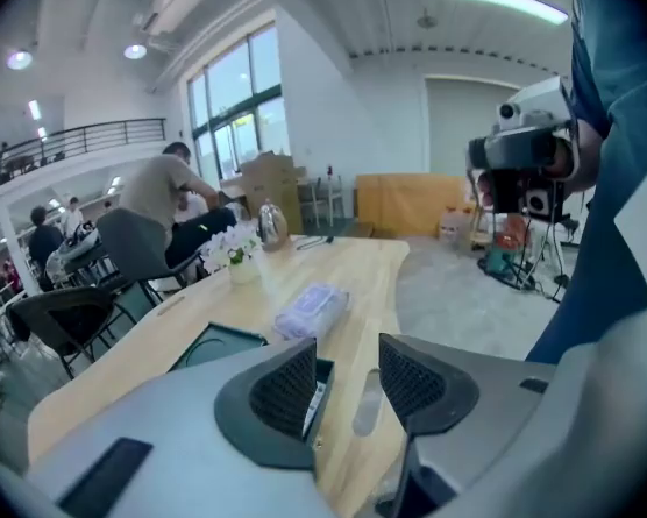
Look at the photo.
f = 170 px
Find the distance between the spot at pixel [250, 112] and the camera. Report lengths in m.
Its depth is about 2.93m.
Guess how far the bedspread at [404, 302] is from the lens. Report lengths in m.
The camera can't see the bedspread from here.
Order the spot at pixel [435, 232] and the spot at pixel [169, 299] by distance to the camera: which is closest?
the spot at pixel [169, 299]
